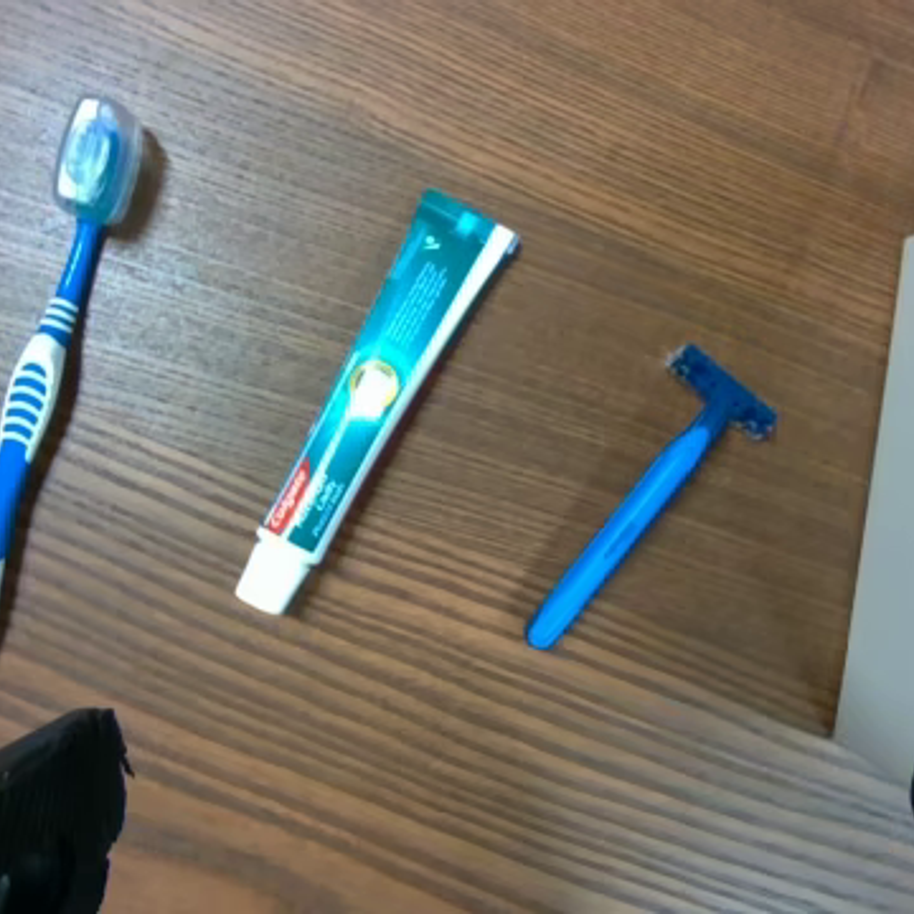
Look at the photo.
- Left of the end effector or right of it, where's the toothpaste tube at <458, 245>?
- left
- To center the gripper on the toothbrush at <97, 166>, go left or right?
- left
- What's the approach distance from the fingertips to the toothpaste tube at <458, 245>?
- about 7.8 in
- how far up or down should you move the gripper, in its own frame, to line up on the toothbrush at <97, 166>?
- up: 1.7 in
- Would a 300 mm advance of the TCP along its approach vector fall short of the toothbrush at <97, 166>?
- nope
